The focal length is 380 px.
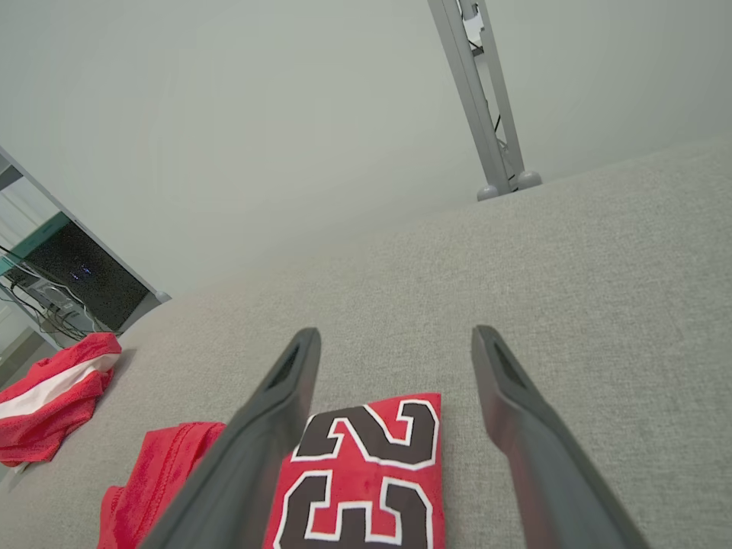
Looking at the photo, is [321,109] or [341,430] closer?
[341,430]

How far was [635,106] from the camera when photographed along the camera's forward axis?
0.53 meters

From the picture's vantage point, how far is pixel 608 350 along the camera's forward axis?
0.20 meters

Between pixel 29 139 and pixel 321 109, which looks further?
pixel 29 139

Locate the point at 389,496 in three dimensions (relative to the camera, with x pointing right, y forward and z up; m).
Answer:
(0.011, 0.170, -0.101)

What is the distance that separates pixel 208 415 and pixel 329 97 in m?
0.52

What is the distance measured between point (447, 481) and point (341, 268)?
266mm

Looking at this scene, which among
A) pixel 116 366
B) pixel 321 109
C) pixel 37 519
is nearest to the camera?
pixel 37 519

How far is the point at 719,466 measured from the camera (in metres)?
0.14

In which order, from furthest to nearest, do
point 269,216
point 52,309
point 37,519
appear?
point 52,309
point 269,216
point 37,519

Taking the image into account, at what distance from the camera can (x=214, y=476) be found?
0.07 meters

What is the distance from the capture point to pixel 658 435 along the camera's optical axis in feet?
0.52

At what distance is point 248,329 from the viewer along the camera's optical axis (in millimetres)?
417

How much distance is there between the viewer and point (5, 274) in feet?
4.28

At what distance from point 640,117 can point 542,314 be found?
50.1cm

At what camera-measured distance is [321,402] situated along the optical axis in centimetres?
27.6

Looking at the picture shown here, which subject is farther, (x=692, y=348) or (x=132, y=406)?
(x=132, y=406)

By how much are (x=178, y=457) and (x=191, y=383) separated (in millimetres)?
162

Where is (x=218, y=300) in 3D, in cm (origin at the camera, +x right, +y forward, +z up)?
(-20.4, 53.9, -3.6)

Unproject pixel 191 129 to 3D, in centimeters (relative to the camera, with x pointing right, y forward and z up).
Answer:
(-33.6, 74.3, 28.0)

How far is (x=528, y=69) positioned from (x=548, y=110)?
7.1 centimetres

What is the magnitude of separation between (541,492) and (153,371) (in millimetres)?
485

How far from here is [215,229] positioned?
0.91m
